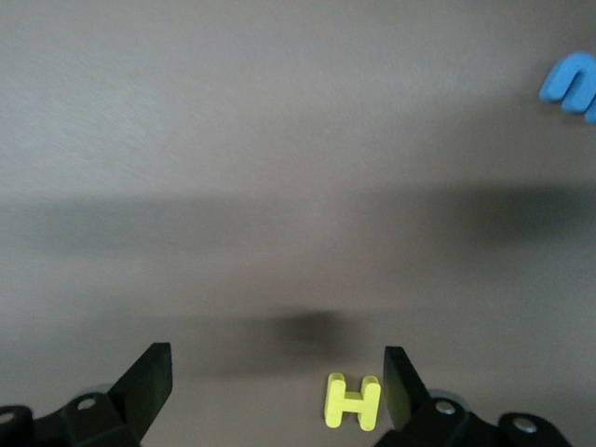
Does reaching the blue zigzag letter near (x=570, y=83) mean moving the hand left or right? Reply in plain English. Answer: To reach the blue zigzag letter near (x=570, y=83), the hand has to go right.
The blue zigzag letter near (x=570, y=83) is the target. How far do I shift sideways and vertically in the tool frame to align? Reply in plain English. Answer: Aligning the claw with the blue zigzag letter near (x=570, y=83) in the tool frame takes 5.6 in right and 5.2 in up.
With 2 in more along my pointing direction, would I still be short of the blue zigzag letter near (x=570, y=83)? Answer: no
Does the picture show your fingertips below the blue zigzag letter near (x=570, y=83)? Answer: Yes.
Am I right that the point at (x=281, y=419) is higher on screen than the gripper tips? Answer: No.
